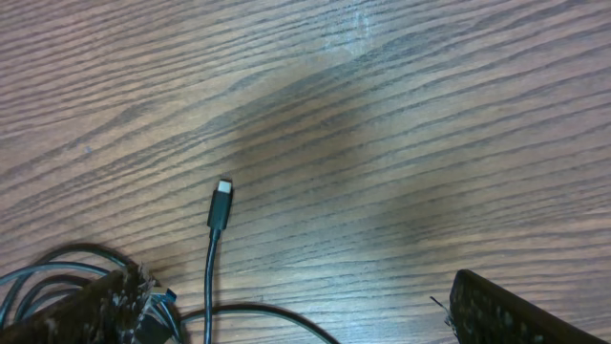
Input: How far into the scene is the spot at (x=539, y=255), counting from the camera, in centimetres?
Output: 18.3
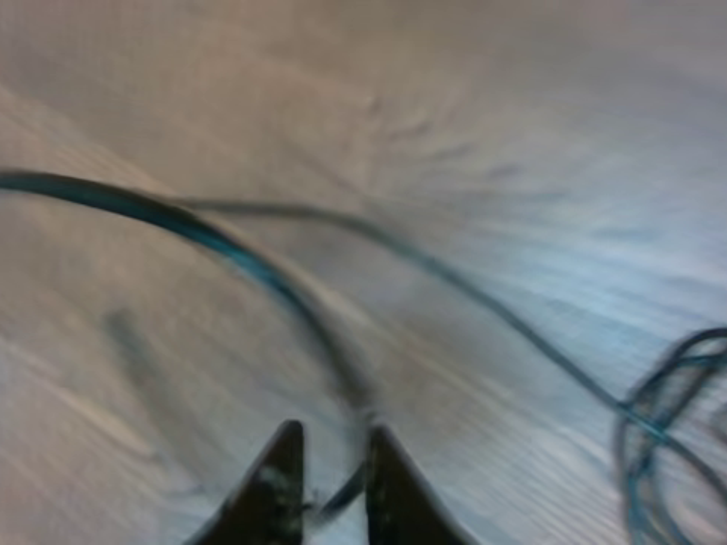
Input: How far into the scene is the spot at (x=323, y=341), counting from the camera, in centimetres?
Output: 31.1
